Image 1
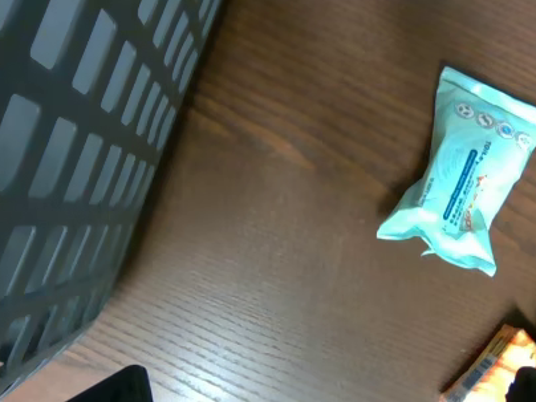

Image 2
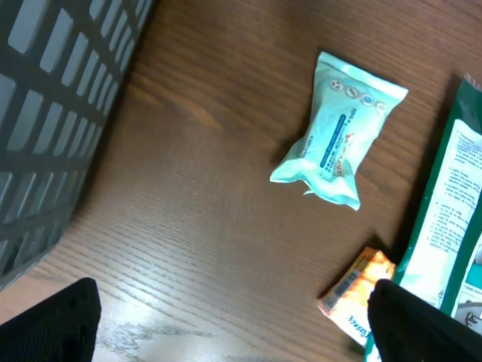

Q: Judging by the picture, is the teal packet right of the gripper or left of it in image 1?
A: right
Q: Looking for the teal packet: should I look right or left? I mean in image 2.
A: right
